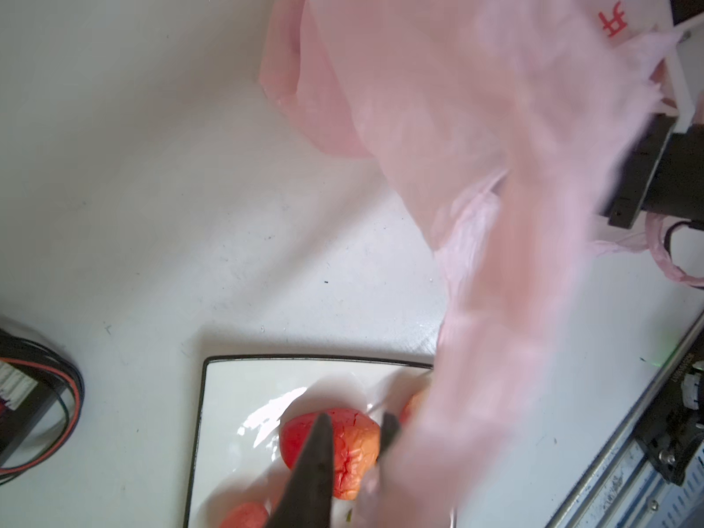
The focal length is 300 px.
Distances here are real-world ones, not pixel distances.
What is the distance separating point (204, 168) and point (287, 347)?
149 millimetres

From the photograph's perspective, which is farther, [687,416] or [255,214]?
[687,416]

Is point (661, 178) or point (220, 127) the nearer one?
point (661, 178)

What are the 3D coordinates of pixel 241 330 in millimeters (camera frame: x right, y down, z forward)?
(-87, 49, 236)

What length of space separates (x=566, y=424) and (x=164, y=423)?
1.220 feet

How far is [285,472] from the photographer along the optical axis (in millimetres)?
231

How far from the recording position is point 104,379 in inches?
8.50

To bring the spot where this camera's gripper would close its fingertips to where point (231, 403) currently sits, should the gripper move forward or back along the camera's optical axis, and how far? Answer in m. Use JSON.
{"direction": "forward", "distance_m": 0.124}

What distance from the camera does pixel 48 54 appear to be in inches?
8.67

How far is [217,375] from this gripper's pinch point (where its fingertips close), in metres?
0.151

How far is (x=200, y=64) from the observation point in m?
0.240

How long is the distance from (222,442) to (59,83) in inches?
10.77

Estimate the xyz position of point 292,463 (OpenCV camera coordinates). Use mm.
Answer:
(-43, 134, 214)

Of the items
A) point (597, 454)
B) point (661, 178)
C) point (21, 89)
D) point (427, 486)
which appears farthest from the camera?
point (597, 454)

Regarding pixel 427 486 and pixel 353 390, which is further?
pixel 353 390

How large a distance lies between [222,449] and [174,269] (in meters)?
0.130

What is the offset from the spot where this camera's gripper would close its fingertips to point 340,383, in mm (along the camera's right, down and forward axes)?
(-11, 41, 147)

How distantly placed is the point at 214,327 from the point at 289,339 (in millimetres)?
58

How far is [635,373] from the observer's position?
32.4 cm

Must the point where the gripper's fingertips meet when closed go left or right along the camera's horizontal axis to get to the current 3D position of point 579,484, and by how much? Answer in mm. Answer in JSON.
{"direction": "right", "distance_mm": 236}

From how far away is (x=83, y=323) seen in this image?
0.215 metres

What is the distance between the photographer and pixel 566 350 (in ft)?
0.999

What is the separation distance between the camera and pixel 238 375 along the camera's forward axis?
0.216 metres

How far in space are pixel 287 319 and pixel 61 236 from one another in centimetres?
16.8

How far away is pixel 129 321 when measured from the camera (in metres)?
0.221

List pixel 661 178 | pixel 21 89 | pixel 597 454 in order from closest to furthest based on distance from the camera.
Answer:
pixel 661 178, pixel 21 89, pixel 597 454

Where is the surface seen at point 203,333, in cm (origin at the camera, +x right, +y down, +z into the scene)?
(-11.4, 5.0, 23.0)
